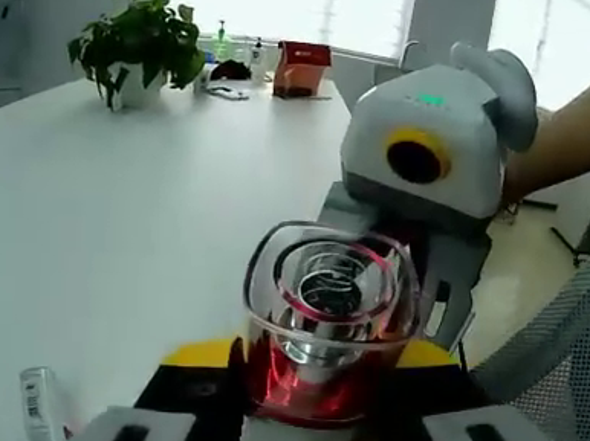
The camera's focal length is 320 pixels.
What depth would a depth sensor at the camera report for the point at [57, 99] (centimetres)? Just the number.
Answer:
80.6
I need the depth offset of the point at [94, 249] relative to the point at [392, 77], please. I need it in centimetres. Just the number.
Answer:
-118.6
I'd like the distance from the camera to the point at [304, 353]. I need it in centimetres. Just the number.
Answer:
8.5
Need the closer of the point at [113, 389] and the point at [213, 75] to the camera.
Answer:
point at [113, 389]
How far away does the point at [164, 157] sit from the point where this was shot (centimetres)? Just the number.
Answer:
51.0
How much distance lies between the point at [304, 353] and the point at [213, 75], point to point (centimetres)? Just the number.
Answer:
139.2
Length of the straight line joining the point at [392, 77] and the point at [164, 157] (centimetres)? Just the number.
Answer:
136.0
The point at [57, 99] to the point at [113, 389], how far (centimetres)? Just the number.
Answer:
104.6
